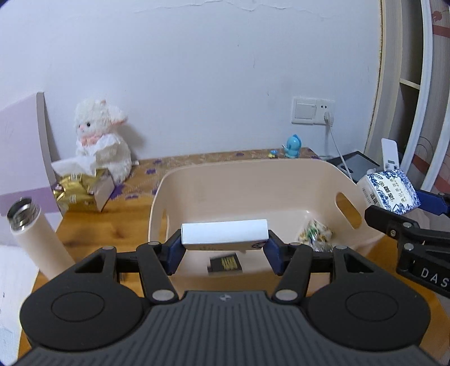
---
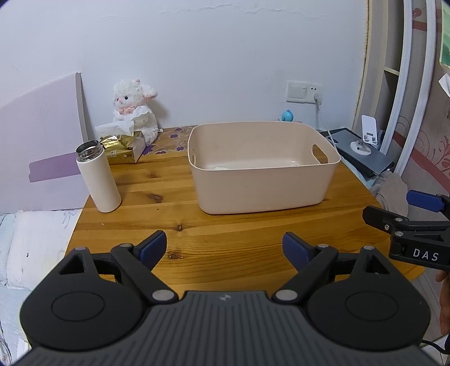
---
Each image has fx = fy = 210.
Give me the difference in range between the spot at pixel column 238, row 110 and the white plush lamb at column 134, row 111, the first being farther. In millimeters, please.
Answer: 188
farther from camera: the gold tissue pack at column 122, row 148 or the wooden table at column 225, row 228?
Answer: gold tissue pack
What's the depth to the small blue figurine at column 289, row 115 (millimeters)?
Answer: 726
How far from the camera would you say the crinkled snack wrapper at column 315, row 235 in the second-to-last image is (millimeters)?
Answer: 322
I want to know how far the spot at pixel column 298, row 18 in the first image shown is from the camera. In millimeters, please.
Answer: 449
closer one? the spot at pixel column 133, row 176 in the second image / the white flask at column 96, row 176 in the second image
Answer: white flask at column 96, row 176 in the second image
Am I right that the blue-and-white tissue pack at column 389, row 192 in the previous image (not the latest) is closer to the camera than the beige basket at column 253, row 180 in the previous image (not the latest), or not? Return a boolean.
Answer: true
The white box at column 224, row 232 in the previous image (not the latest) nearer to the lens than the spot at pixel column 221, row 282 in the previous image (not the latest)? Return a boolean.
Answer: true
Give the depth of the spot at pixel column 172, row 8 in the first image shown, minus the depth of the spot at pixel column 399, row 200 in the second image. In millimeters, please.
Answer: -170
